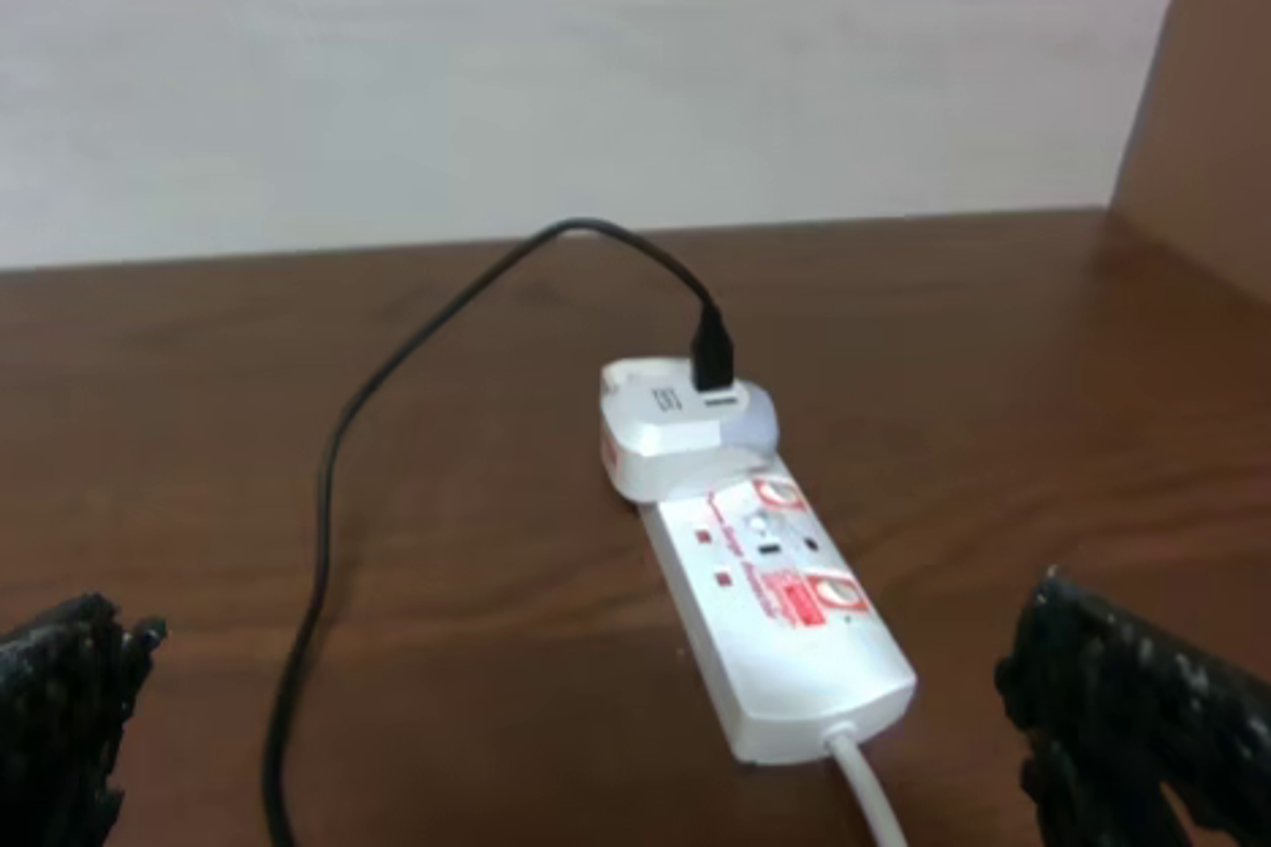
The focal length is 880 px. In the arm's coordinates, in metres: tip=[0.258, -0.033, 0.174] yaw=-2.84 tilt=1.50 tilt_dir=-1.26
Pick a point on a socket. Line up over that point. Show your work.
Socket: pixel (780, 609)
Where the gripper would land: below the image
Error right in the image ≈ 0.077 m
Error up in the image ≈ 0.161 m
Image right, in the arm's axes = (cos(yaw), sin(yaw)) = (cos(-2.84), sin(-2.84)) = (-0.955, -0.297)
Image up, in the arm's axes = (-sin(yaw), cos(yaw)) = (0.297, -0.955)
Move = error right × image right + error up × image up = 0.077 × (-0.955, -0.297) + 0.161 × (0.297, -0.955) = (-0.026, -0.177) m
New position = tip + move = (0.258, -0.033) + (-0.026, -0.177) = (0.232, -0.210) m
Length of the move = √((-0.026)² + (-0.177)²) = 0.179 m
Already lined up (within 0.02 m)? 0.179 ≥ 0.02, so no
